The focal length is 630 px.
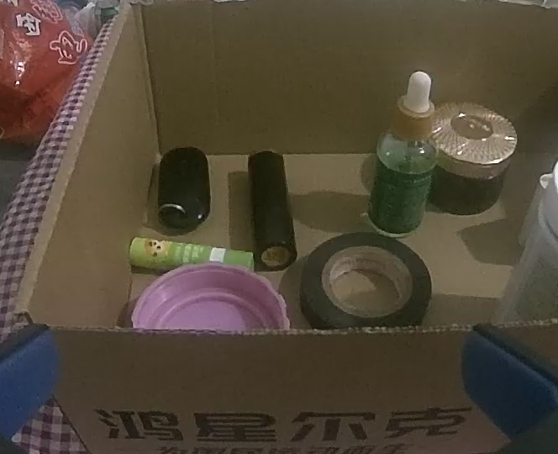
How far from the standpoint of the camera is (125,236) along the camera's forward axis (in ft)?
1.090

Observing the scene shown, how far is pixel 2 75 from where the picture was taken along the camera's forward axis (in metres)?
0.905

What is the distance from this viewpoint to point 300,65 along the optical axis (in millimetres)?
366

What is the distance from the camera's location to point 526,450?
0.073 m

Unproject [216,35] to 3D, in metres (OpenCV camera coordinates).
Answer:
(-0.036, -0.109, 0.351)

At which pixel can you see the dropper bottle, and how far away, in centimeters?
(404, 164), 33.9 centimeters

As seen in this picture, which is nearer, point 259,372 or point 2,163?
point 259,372

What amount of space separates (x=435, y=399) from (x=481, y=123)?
21.3 centimetres

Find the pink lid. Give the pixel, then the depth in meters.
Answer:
(207, 298), 0.324 meters

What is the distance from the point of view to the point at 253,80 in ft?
1.218

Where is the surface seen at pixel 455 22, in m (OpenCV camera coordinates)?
(0.103, -0.117, 0.344)

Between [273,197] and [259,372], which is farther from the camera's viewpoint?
[273,197]

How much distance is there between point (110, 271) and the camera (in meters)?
0.303

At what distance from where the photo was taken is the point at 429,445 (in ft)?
0.836

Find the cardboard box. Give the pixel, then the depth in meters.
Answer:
[272, 421], 0.235 meters

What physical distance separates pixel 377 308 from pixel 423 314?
25mm

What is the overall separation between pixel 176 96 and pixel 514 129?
0.224 m

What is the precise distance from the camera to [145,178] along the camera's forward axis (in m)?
0.378

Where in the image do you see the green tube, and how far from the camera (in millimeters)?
(188, 255), 338 millimeters

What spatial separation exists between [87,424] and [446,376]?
0.140m

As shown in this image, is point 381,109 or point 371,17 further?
point 381,109
